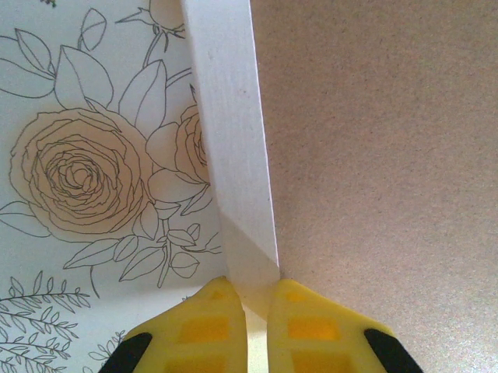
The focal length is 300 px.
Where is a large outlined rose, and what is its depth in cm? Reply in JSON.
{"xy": [82, 165], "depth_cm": 8.8}
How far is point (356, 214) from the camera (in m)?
0.10
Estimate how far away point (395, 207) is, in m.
0.10
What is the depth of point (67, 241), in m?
0.09
